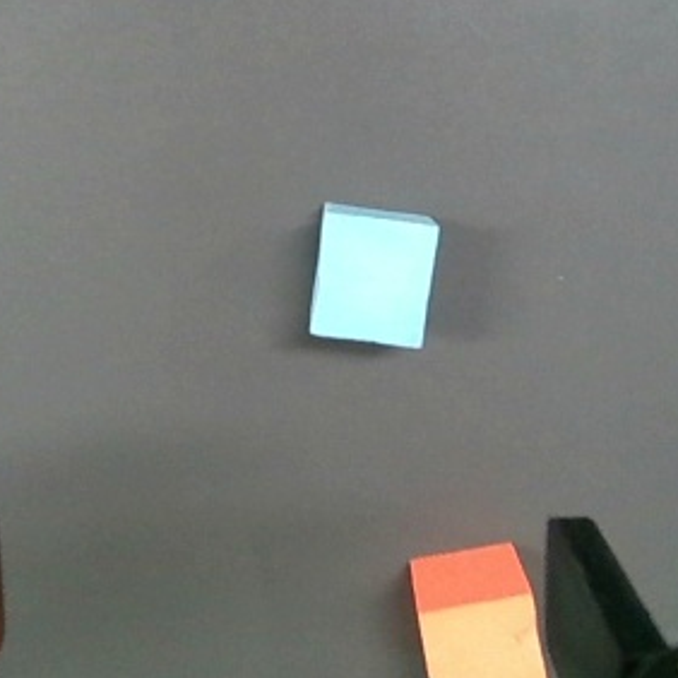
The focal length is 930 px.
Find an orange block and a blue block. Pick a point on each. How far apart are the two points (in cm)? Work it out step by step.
Orange block: pixel (479, 621), depth ≈ 48.0 cm
Blue block: pixel (376, 253), depth ≈ 48.8 cm
Gap across the image ≈ 19.8 cm
Depth gap = 48.8 − 48.0 = 0.8 cm
Total distance = √(gap across the image² + depth gap²) = √(19.8² + 0.8²) = 19.8 cm
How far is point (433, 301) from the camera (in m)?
0.525
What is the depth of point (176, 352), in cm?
53.1
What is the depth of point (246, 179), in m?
0.521
